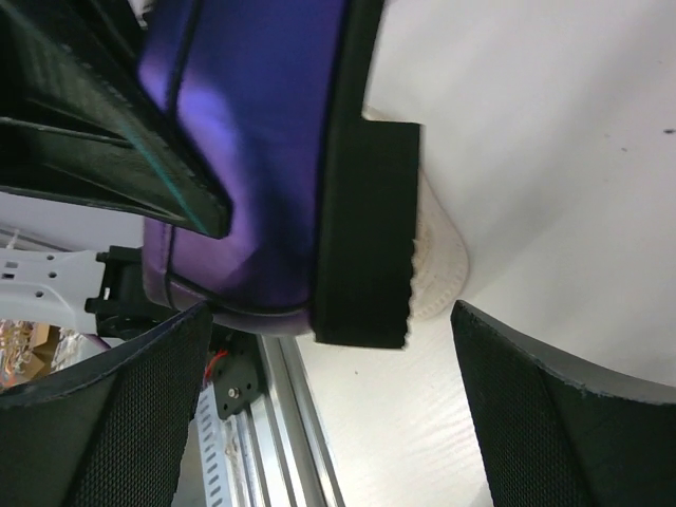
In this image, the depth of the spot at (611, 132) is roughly 26.5 centimeters.
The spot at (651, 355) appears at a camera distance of 21.4 centimeters.
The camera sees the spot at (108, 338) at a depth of 38.0 centimeters.
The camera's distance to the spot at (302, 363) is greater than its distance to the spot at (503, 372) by 28.2 centimeters.
